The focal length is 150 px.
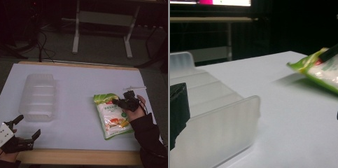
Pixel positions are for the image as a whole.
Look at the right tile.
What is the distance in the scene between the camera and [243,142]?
7.76 inches

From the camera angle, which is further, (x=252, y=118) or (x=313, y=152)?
(x=313, y=152)

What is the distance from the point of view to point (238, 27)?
2399 mm

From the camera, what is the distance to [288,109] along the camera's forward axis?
0.31 meters

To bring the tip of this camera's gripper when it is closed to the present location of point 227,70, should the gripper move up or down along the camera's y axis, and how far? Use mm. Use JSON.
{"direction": "up", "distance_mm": 50}

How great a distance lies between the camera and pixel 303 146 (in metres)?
0.23

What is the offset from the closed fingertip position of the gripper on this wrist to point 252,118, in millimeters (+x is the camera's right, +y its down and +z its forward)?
(-7, 35, 72)

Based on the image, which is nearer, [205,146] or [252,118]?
[205,146]

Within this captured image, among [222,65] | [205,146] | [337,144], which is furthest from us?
[222,65]

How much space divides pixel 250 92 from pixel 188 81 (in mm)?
157

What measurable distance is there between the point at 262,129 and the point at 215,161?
9.7 centimetres

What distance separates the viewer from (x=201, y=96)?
0.26 meters

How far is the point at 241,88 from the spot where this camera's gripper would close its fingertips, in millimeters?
273

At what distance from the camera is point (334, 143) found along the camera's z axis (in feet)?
0.77

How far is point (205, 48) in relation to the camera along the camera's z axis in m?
1.84

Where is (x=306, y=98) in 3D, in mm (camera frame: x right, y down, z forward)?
(122, 35, 354)

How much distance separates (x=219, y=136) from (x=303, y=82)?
335 millimetres

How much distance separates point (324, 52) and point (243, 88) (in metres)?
0.24

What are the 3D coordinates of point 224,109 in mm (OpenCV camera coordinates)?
(-29, 25, 148)

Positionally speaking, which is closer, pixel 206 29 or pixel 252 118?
pixel 252 118

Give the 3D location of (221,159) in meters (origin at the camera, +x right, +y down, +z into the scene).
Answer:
(-0.039, 0.091, 0.182)

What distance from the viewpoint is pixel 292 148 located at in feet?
0.73

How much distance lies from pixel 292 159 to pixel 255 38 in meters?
2.61

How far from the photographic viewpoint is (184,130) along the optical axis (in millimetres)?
129

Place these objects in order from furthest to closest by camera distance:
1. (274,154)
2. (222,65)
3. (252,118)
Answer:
(222,65), (274,154), (252,118)

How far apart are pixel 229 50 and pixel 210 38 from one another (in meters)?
0.30

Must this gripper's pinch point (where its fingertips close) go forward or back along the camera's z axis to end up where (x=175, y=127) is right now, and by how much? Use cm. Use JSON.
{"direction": "back", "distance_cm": 4.1}
